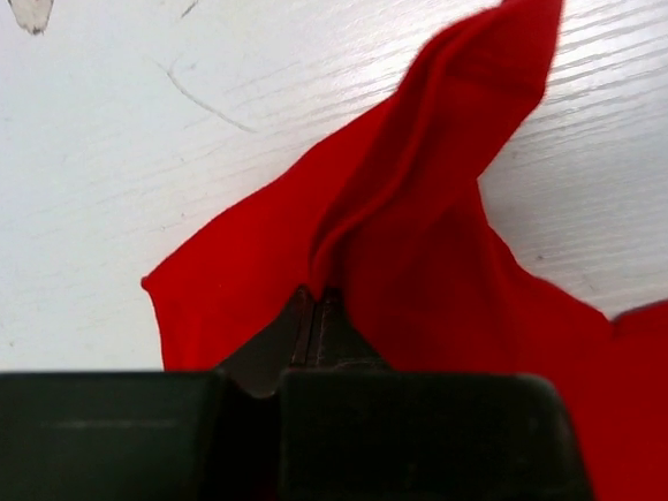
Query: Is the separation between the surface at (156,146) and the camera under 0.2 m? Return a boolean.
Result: True
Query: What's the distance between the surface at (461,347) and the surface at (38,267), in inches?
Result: 7.3 in.
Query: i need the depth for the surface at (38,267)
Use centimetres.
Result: 20.4 cm.
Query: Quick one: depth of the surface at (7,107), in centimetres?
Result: 18.6 cm.
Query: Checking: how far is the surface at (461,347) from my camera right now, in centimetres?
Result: 15.6 cm.
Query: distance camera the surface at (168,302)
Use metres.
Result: 0.187 m.
